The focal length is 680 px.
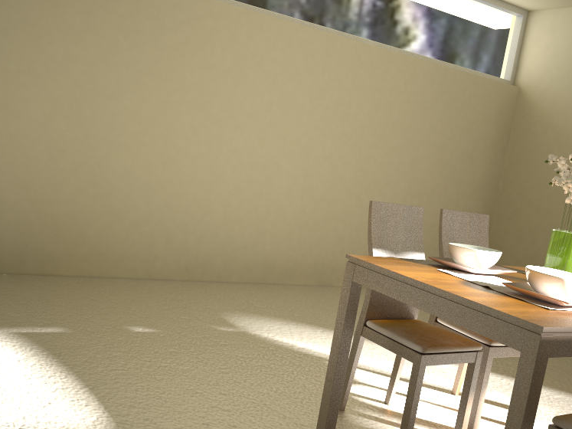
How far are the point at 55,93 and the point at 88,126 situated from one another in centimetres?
32

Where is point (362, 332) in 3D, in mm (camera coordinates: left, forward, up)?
(-357, 3177, -549)

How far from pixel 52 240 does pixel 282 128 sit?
2070mm

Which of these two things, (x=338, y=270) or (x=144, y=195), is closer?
(x=144, y=195)

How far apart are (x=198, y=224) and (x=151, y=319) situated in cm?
134

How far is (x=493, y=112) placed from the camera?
699 cm

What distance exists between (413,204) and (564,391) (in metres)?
2.71

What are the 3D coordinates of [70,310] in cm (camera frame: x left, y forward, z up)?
(132, 411, -59)

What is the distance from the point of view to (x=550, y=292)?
251 centimetres

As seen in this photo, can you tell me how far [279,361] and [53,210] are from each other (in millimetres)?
2070

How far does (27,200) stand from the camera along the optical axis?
4.70 m

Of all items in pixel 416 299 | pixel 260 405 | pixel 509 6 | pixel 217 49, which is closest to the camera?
pixel 416 299

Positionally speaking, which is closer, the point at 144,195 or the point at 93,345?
the point at 93,345

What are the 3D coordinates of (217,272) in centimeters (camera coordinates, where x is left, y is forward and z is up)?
(57, 560, -48)

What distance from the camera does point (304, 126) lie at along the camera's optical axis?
580 cm

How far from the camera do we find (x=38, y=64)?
15.0 ft

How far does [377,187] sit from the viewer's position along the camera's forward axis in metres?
6.35

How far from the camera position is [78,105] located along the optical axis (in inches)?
188

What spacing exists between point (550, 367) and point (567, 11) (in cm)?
376

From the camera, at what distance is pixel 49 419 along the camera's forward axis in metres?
2.63

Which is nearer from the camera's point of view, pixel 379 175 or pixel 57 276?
pixel 57 276

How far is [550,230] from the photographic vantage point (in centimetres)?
669

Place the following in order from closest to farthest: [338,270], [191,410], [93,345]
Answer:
[191,410] < [93,345] < [338,270]
